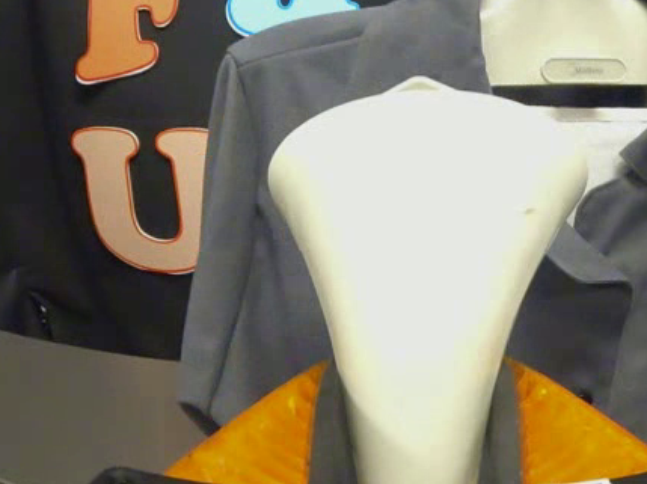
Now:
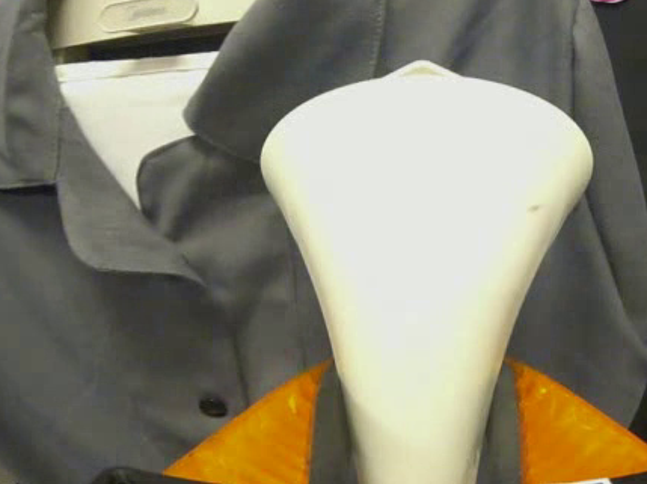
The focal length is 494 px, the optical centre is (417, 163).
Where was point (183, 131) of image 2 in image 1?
[622, 170]
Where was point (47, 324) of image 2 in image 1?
hidden
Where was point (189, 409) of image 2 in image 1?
hidden
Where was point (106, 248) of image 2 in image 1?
[579, 266]
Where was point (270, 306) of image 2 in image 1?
out of view
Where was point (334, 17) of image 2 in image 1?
out of view
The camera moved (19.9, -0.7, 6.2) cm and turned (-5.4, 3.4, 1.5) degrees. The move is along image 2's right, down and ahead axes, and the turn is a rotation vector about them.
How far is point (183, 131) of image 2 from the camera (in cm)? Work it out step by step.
In image 1: (622, 170)
Lens distortion: too large to triangulate
Depth by eye ≈ 20.1 cm
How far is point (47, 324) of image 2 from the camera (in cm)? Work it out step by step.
In image 1: hidden, so can't triangulate
Depth by eye ≈ 20.0 cm
